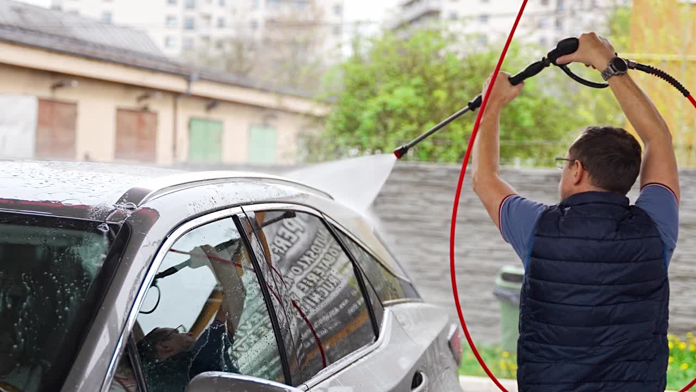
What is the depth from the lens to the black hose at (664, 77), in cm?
295.5
